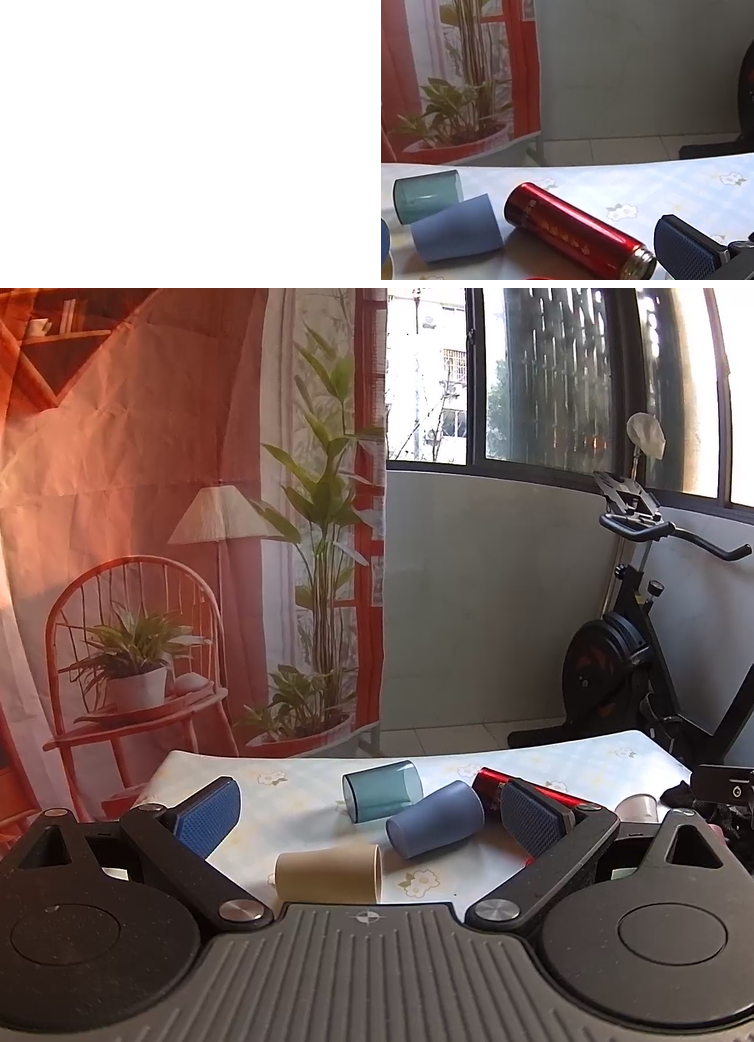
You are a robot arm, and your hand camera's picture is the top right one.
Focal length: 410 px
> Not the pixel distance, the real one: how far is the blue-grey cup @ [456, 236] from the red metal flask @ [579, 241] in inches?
6 in
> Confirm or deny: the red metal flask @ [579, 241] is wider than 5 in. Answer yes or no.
no
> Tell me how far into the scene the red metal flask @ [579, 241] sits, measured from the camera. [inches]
18 in
